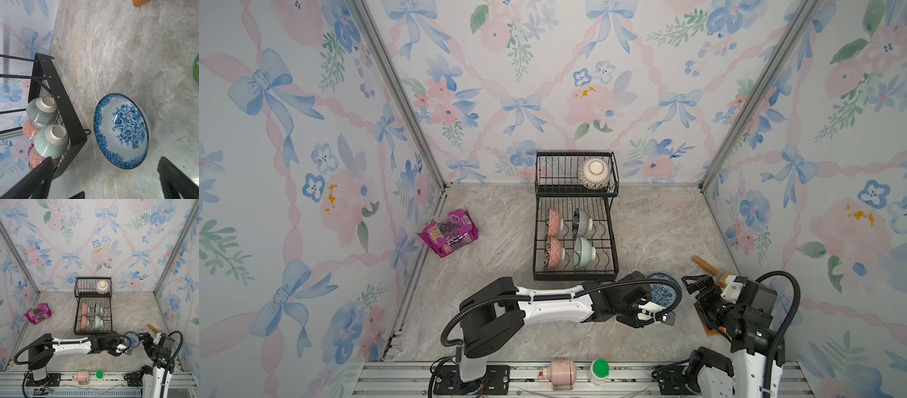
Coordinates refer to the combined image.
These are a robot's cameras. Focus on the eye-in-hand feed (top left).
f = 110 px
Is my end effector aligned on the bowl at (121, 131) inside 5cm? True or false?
false
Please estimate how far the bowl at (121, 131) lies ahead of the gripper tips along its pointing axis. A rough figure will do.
Close to 12cm.
